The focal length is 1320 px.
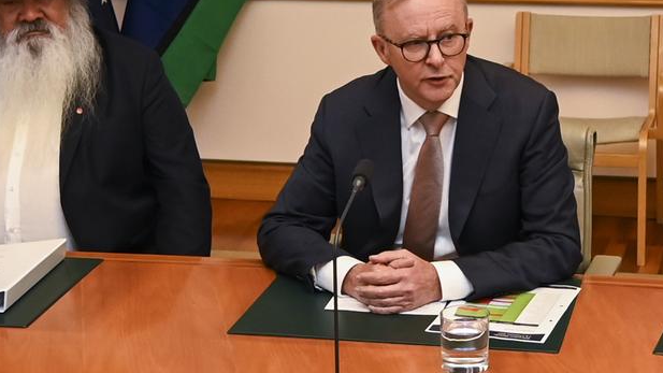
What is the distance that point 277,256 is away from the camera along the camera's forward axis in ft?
9.36

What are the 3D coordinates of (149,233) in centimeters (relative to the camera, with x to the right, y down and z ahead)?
(-48, 12, 354)

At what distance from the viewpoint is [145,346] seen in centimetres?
253

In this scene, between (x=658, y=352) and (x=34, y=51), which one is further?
(x=34, y=51)

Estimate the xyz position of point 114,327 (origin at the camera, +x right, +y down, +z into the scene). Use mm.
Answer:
(-423, 274, 2629)

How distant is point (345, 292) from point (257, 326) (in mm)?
207

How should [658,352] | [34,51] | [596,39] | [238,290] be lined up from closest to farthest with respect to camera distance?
[658,352] < [238,290] < [34,51] < [596,39]

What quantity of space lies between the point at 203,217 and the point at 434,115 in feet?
2.72

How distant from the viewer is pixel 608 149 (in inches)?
201

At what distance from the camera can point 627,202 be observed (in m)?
5.58

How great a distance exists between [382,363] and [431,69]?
0.73 metres

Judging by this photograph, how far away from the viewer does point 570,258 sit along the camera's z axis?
276 centimetres

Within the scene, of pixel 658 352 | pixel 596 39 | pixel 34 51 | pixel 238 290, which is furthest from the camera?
pixel 596 39

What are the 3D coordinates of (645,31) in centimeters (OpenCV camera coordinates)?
(128, -63, 528)

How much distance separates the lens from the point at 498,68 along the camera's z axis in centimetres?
302

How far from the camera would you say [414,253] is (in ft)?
9.74

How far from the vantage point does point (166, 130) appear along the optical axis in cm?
348

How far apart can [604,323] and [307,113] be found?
3.47 metres

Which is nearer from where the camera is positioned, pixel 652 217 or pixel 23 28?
pixel 23 28

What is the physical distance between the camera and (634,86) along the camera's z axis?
17.9 feet

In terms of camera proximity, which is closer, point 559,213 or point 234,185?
point 559,213

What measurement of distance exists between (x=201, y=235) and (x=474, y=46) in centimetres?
240

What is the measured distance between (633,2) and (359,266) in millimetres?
3078
